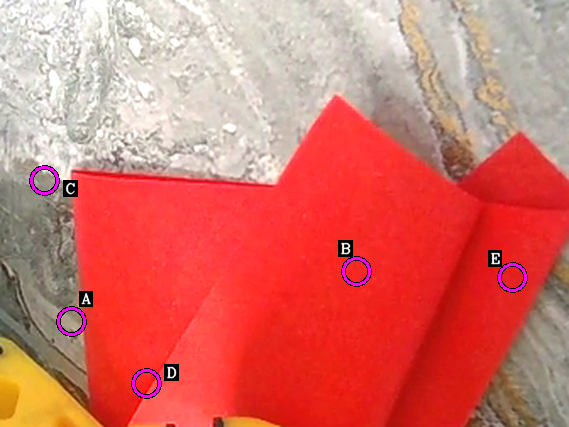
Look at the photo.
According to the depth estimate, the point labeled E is 8 centimeters from the camera.
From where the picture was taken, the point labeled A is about 12 centimeters away.
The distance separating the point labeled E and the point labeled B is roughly 2 centimeters.
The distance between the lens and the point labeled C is 12 centimeters.
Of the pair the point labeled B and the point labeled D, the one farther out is the point labeled D.
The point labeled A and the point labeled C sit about 3 centimeters from each other.
